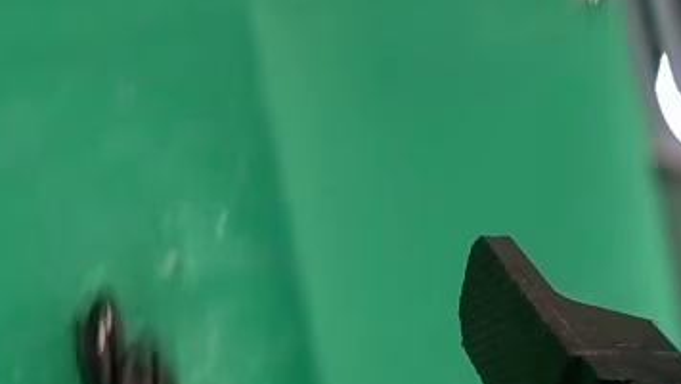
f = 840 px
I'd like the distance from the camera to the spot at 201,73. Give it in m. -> About 0.302m.
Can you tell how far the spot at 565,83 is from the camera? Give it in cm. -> About 31.4cm.
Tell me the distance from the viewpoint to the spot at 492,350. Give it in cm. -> About 15.3cm.
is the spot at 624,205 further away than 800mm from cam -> No.
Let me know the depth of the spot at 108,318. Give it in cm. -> About 30.3cm.
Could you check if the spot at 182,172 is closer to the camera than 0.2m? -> No.
